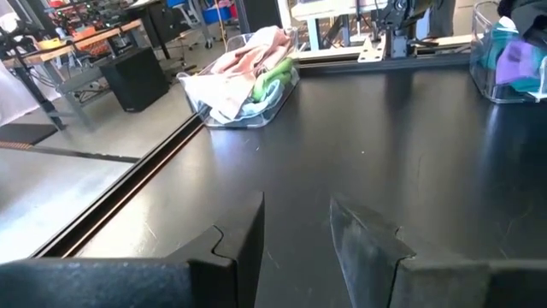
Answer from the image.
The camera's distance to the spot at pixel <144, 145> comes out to 255.1 centimeters.
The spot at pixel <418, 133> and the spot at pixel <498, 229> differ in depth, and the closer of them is the spot at pixel <498, 229>.
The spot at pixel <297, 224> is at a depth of 30.7 centimeters.
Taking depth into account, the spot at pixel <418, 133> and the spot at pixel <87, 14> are 435.6 centimeters apart.
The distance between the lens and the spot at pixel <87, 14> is 344.9 centimeters.
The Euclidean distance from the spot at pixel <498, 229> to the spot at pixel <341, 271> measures 14.9 centimeters.
